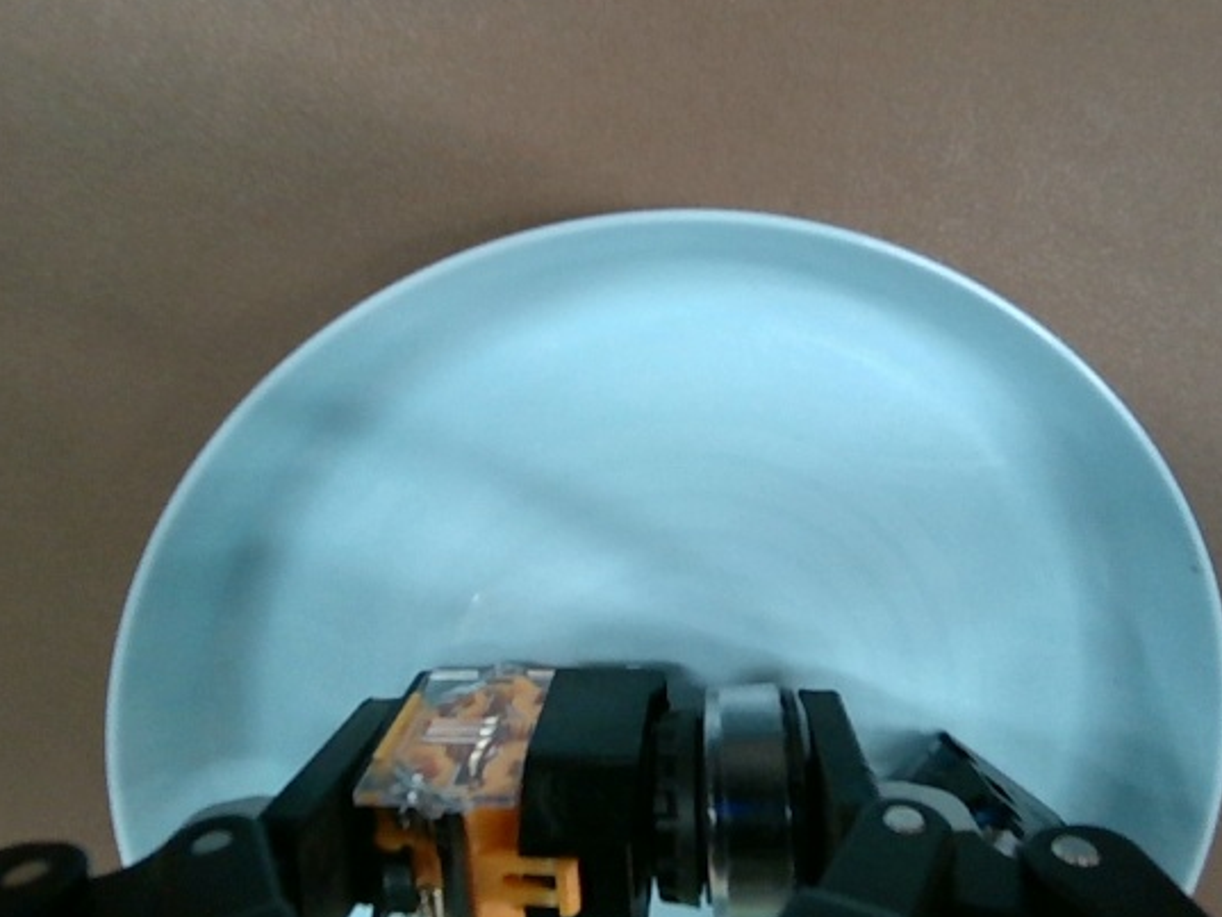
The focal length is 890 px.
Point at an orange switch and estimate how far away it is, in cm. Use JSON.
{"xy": [469, 792], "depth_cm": 12.2}
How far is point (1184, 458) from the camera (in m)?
0.159
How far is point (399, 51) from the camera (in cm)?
14.0
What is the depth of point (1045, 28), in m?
0.144
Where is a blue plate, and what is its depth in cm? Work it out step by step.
Pixel: (674, 431)
Edge pixels: (159, 529), (1205, 556)
Size in the image = √((1205 - 159)² + (556 - 529)²) = 1046 px
Real size ≈ 16.4 cm
Distance from the camera = focal length · real size / size in the image = 890 · 16.4 / 1046 = 14.0 cm
